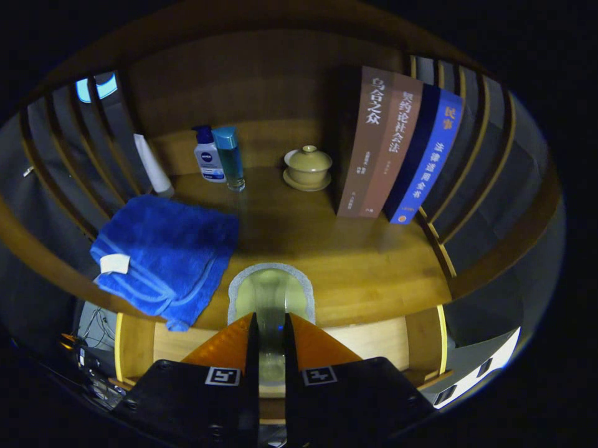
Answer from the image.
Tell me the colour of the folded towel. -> The folded towel is bright blue.
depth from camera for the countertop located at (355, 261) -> 275 mm.
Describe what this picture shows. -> A gripper reaches toward a wooden surface holding a towel, some toiletry bottles, a lidded bowl and upright books with Chinese titles.
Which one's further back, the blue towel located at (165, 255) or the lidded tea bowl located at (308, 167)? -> The lidded tea bowl.
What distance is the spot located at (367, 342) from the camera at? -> 288 mm.
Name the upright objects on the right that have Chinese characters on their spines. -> Books
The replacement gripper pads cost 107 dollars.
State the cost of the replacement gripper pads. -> 107 dollars
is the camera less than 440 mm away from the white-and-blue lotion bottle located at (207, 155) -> Yes.
